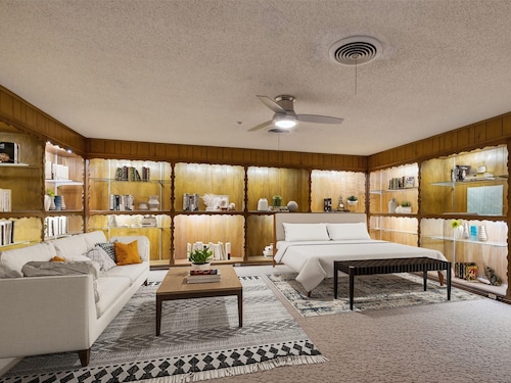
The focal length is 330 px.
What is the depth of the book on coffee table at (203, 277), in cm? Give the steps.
Edges: (186, 278), (220, 275)
Physical size ≈ 37.5 cm
Size in pixels = √((220 - 186)² + (278 - 275)²) = 34 px
Distance from the camera = focal length · physical size / size in pixels = 330 · 37.5 / 34 = 364.0 cm
